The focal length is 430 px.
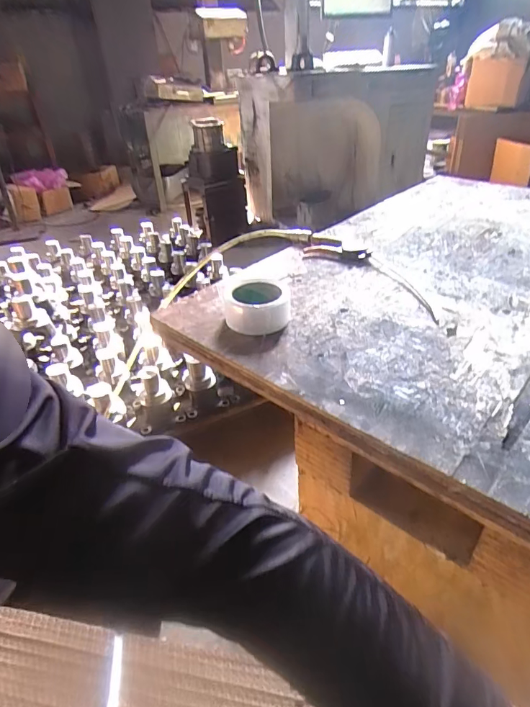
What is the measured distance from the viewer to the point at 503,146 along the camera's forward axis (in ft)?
7.017

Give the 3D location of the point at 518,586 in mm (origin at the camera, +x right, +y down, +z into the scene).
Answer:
(253, 233, 430)

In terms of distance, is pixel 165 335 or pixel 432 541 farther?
pixel 165 335

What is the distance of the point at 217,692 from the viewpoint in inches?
12.40

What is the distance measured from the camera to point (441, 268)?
2.533ft

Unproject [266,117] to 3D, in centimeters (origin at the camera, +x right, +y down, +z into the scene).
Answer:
(0.8, -109.8, 200.4)

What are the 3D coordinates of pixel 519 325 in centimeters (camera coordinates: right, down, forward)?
(36.4, -4.1, 61.6)

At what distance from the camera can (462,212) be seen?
100.4cm

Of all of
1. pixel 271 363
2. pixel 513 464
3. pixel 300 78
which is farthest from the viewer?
pixel 300 78

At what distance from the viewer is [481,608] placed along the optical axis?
0.473 m

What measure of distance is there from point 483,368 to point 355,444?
200 millimetres

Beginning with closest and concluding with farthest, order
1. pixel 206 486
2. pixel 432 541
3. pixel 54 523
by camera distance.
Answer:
pixel 54 523 < pixel 206 486 < pixel 432 541

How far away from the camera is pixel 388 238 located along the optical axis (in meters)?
0.910

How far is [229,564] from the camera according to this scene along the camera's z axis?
0.210m

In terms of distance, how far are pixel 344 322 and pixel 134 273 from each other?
1.255 meters

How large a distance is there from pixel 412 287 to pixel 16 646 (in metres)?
0.680

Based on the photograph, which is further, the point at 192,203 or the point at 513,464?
the point at 192,203

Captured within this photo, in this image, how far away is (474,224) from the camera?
3.058ft

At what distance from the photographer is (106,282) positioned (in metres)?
1.681

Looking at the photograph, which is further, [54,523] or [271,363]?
[271,363]

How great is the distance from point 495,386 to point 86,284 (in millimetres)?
1359

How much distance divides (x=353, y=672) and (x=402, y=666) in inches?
1.01

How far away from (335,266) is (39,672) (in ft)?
2.289
